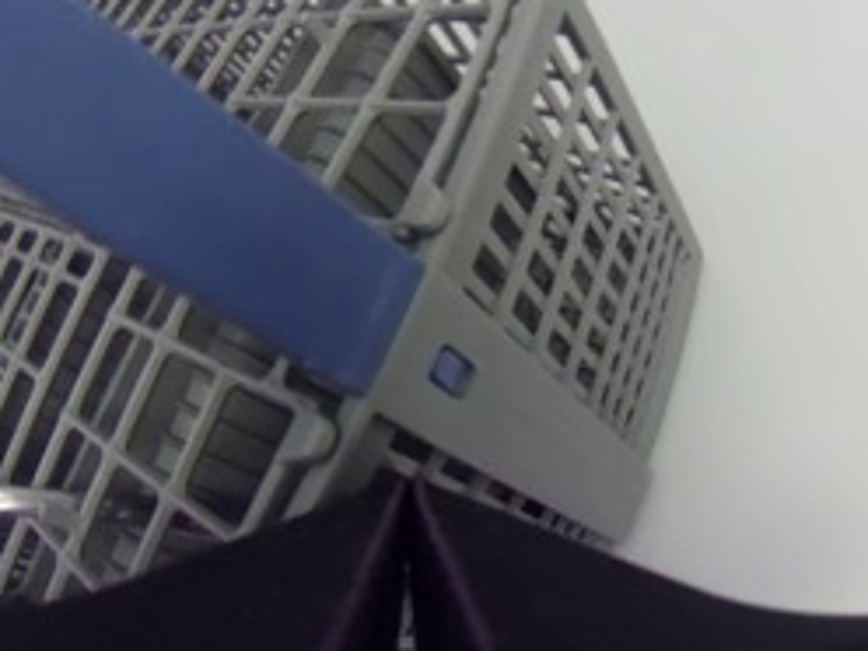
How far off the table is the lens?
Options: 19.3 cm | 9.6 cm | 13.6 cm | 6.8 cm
19.3 cm
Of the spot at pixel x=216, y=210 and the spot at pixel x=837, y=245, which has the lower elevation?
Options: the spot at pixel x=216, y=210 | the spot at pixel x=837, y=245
the spot at pixel x=837, y=245
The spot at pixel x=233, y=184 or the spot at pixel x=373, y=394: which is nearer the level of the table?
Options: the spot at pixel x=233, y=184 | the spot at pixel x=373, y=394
the spot at pixel x=373, y=394
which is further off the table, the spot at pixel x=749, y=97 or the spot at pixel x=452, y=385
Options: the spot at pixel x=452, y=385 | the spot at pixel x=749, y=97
the spot at pixel x=452, y=385
